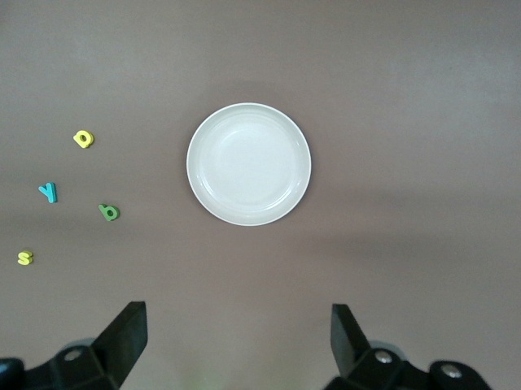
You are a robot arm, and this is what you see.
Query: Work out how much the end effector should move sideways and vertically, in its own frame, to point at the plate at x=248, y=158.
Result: Go 9 millimeters to the left and 80 millimeters up.
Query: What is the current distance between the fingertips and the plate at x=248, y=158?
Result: 377 millimeters away.
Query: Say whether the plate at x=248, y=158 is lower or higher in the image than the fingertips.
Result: In the image, the plate at x=248, y=158 appears higher than the fingertips.
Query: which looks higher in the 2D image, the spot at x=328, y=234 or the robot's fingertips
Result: The spot at x=328, y=234 is higher in the 2D image.
